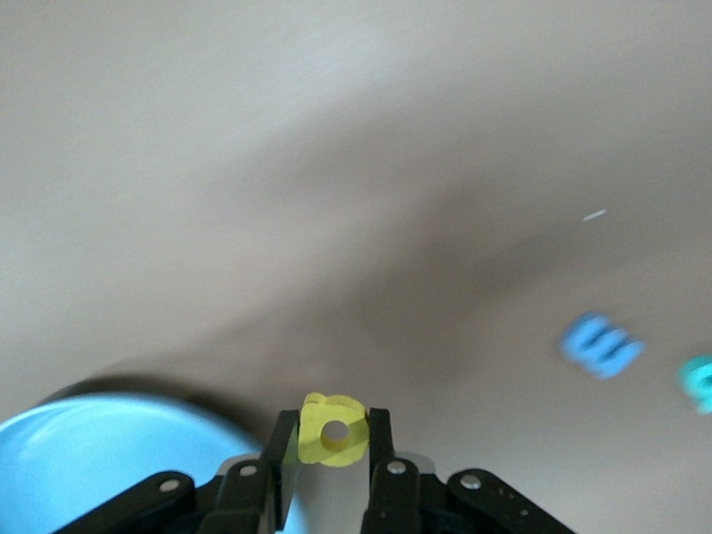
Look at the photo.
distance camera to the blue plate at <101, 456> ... 26.1 cm
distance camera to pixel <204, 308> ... 23.4 cm
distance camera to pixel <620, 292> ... 22.8 cm
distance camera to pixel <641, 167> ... 20.7 cm
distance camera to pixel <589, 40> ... 18.9 cm
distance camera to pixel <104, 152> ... 20.7 cm
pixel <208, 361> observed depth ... 24.4 cm
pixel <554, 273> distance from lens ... 22.5 cm
